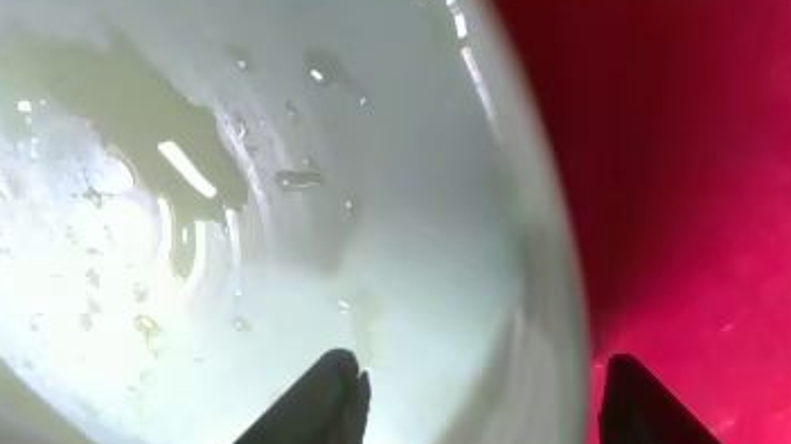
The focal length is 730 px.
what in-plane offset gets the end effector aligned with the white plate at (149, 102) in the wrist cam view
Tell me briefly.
About 51 mm left and 26 mm up.
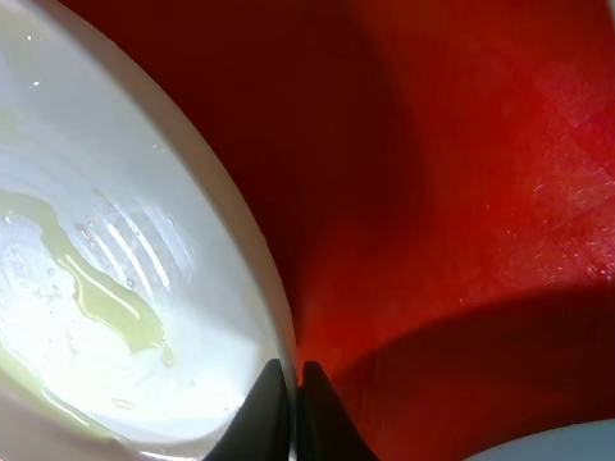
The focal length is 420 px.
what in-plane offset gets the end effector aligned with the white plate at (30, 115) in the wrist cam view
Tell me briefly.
About 65 mm left and 54 mm up.
